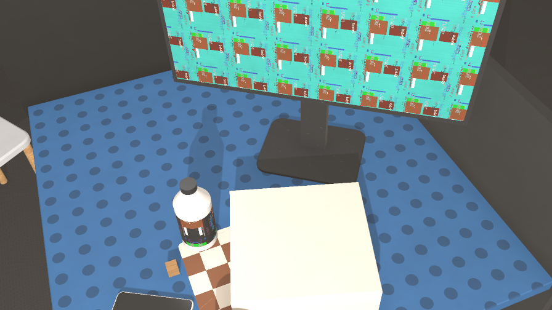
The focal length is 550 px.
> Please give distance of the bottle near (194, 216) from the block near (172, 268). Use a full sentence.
The vector from the bottle near (194, 216) to the block near (172, 268) has a length of 115 mm.
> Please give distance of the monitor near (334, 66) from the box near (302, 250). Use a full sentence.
The vector from the monitor near (334, 66) to the box near (302, 250) has a length of 347 mm.
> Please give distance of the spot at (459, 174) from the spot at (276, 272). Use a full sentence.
The vector from the spot at (459, 174) to the spot at (276, 272) has a length of 480 mm.
